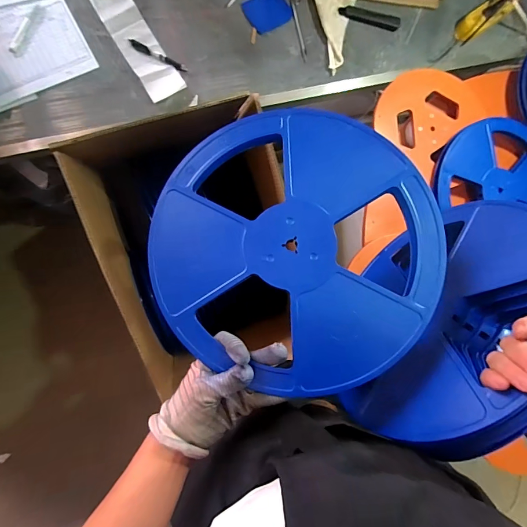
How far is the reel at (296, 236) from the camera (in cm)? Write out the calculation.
Endpoints: (148, 253), (445, 253)
True size ≈ 33.3 cm
Size in pixels = 445 - 148 = 297 px
Focal length ≈ 340 px
Depth = focal length · true size / size in pixels = 340 · 33.3 / 297 = 38.1 cm
